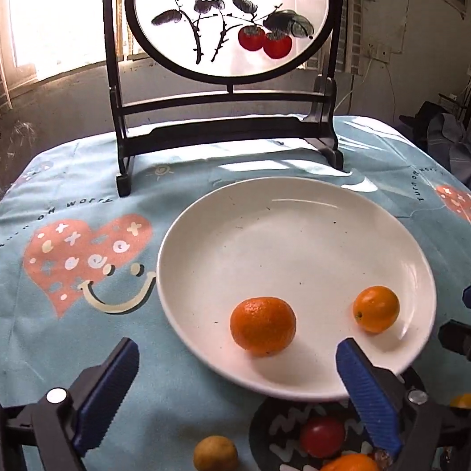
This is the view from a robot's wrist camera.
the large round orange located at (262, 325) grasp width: 4.5 centimetres
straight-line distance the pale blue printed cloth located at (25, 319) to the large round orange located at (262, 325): 21.8 centimetres
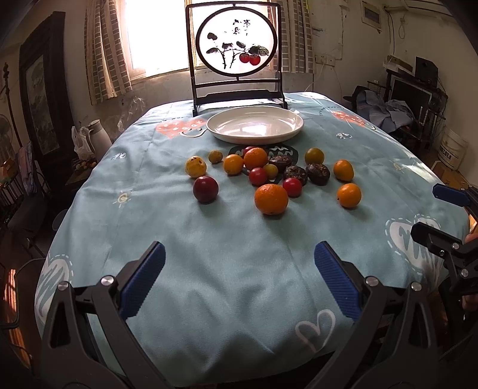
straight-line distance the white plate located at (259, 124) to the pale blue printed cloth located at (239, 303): 45.1 centimetres
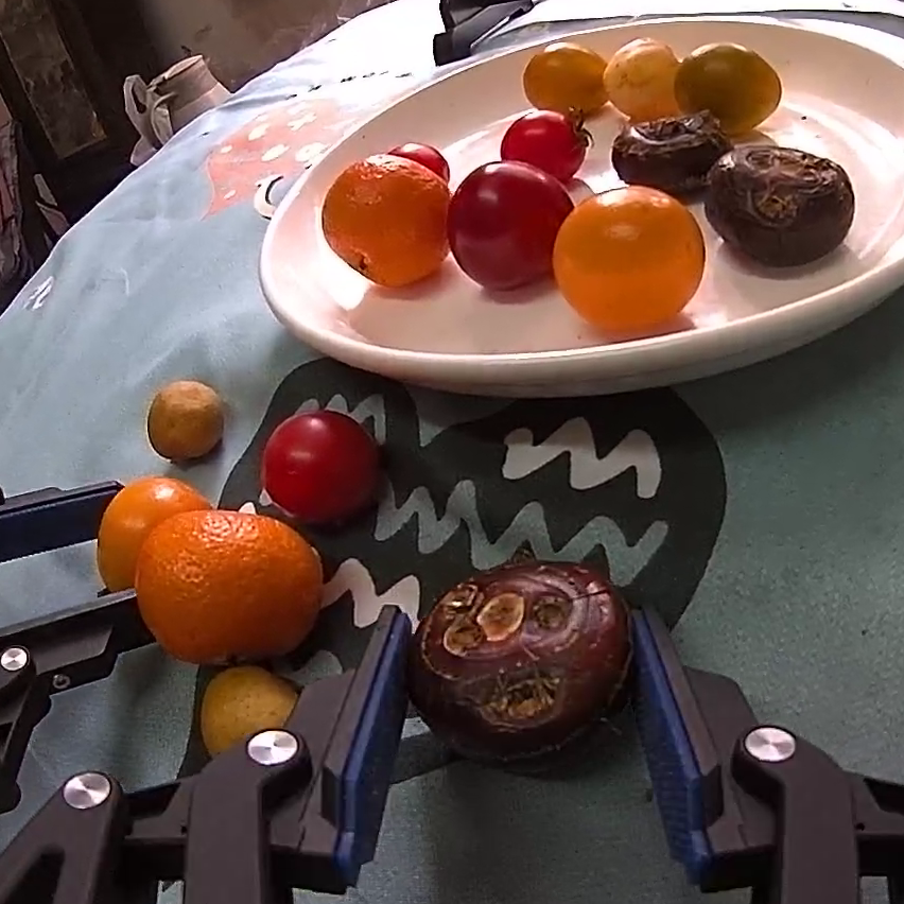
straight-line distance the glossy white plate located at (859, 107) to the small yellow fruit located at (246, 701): 28.4 centimetres
